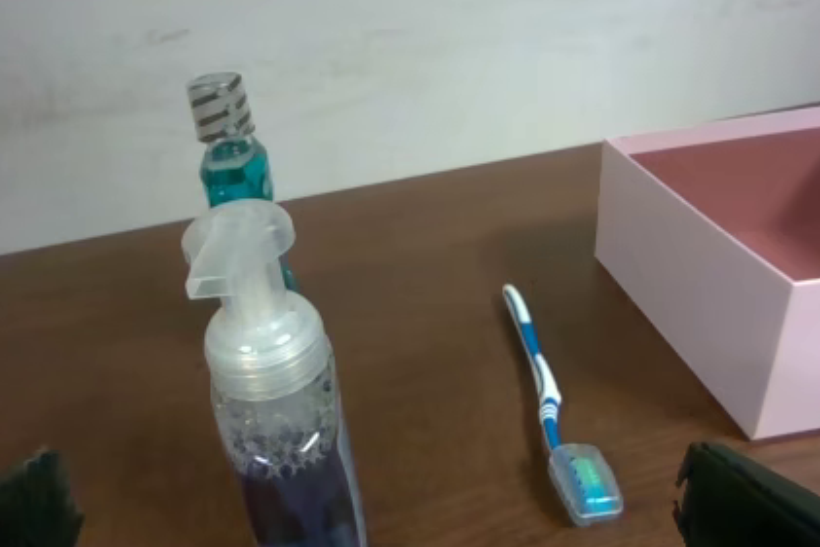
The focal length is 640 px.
If the arms must not cross, with one working from the image's left and the other from its right, which object goes to the left arm, the toothbrush near <550, 405> or the spray bottle near <279, 440>?
Answer: the spray bottle
With x increasing toward the image's left edge, which of the spray bottle near <279, 440> or the toothbrush near <550, 405> has the larger x?
Answer: the spray bottle
Would the toothbrush near <550, 405> need a longer hook than the spray bottle near <279, 440> to pull it in to the camera?
Answer: yes
